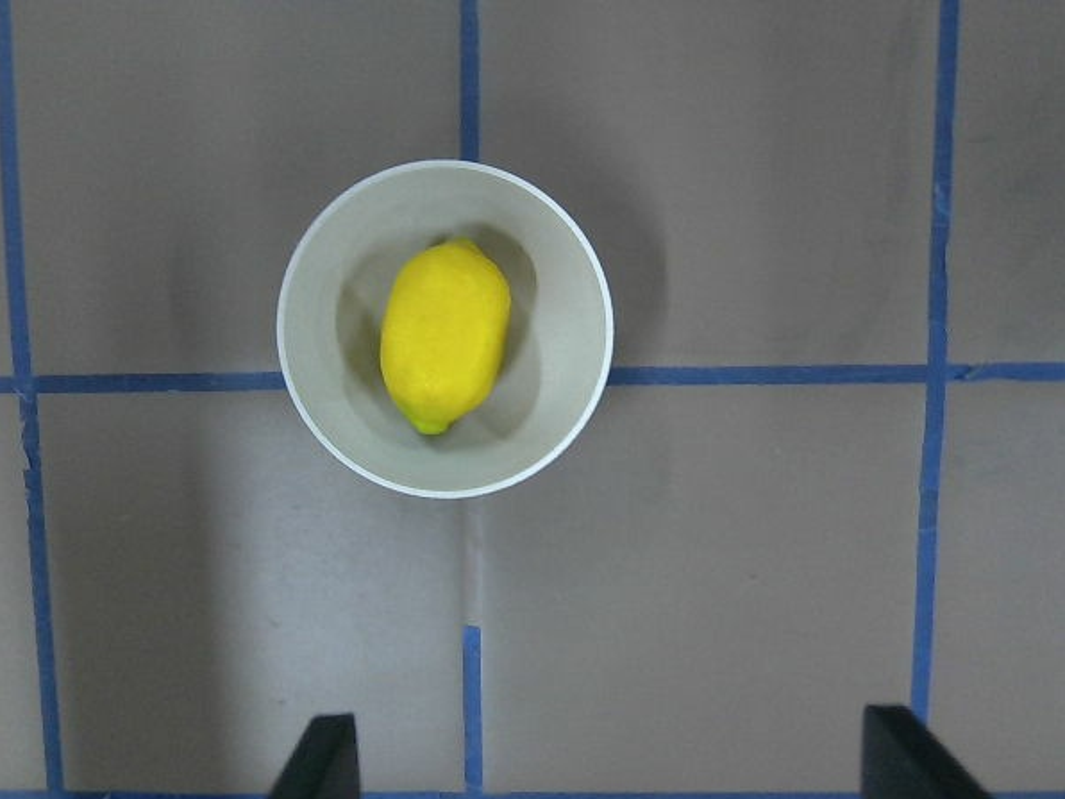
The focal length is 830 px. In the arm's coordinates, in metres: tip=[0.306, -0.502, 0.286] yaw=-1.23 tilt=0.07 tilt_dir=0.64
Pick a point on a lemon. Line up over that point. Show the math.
Lemon: at (451, 299)
Spot straight below the gripper: (578, 509)
Offset right in the picture ≈ -0.058 m
Offset up in the picture ≈ 0.109 m
Picture right, in the arm's axes = (cos(yaw), sin(yaw)) = (cos(-1.23), sin(-1.23)) = (0.334, -0.942)
Picture up, in the arm's axes = (-sin(yaw), cos(yaw)) = (0.942, 0.334)
Move = offset right × picture right + offset up × picture up = -0.058 × (0.334, -0.942) + 0.109 × (0.942, 0.334) = (0.083, 0.091) m
Target = tip + move = (0.306, -0.502) + (0.083, 0.091) = (0.389, -0.411) m
Distance to move = √(0.083² + 0.091²) = 0.123 m
Lined up to begin with (within 0.02 m)? 0.123 ≥ 0.02, so no
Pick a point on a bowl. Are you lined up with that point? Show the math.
Bowl: at (410, 206)
Spot straight below the gripper: (578, 509)
Offset right in the picture ≈ -0.077 m
Offset up in the picture ≈ 0.154 m
Picture right, in the arm's axes = (cos(yaw), sin(yaw)) = (cos(-1.23), sin(-1.23)) = (0.334, -0.942)
Picture up, in the arm's axes = (-sin(yaw), cos(yaw)) = (0.942, 0.334)
Move = offset right × picture right + offset up × picture up = -0.077 × (0.334, -0.942) + 0.154 × (0.942, 0.334) = (0.119, 0.124) m
Target = tip + move = (0.306, -0.502) + (0.119, 0.124) = (0.425, -0.378) m
Distance to move = √(0.119² + 0.124²) = 0.172 m
Lined up (within 0.02 m)? 0.172 ≥ 0.02, so no
